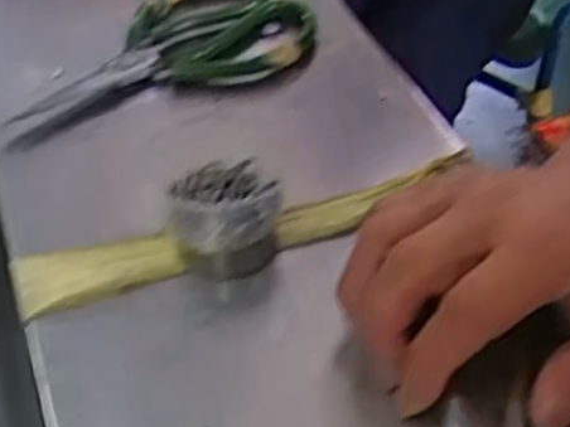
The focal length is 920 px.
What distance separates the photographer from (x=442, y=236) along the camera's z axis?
13.71 inches

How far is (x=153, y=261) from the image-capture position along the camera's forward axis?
1.323 ft

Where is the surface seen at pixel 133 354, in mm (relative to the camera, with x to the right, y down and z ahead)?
(-61, 57, 367)

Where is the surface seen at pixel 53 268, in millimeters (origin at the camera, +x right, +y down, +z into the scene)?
(-102, 24, 399)

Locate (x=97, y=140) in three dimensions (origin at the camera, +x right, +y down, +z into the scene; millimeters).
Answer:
(-104, -41, 506)

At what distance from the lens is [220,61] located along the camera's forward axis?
515mm

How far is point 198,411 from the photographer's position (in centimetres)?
34.6

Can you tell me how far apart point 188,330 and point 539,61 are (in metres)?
0.885

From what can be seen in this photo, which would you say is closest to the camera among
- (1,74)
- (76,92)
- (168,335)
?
(168,335)

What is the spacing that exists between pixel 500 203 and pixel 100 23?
0.417m

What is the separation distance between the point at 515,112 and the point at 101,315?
89.3 centimetres

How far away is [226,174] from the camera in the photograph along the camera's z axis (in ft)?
1.336

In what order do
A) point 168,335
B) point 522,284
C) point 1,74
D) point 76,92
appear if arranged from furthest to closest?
1. point 1,74
2. point 76,92
3. point 168,335
4. point 522,284

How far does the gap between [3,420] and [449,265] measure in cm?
19.8

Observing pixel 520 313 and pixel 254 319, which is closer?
pixel 520 313

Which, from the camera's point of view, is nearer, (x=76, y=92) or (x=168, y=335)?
(x=168, y=335)

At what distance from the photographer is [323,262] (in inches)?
15.94

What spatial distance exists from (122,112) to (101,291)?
0.145m

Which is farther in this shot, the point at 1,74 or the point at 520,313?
the point at 1,74

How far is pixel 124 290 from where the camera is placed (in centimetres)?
39.3

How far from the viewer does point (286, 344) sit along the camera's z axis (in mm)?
369

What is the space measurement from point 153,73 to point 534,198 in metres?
0.235

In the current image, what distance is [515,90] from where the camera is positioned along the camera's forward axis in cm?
116.4
